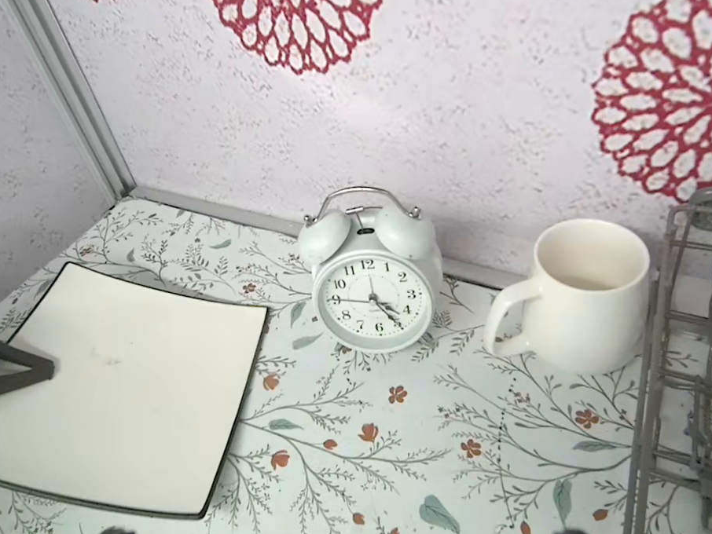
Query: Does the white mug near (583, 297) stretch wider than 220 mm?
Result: No.
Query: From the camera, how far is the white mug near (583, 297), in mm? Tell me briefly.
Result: Seen from the camera, the white mug near (583, 297) lies at a depth of 376 mm.
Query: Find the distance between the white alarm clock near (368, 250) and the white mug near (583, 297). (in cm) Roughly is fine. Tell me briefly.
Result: From the white alarm clock near (368, 250) to the white mug near (583, 297) it is 16 cm.
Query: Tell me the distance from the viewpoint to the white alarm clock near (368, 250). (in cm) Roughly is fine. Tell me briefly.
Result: The white alarm clock near (368, 250) lies at roughly 41 cm from the camera.
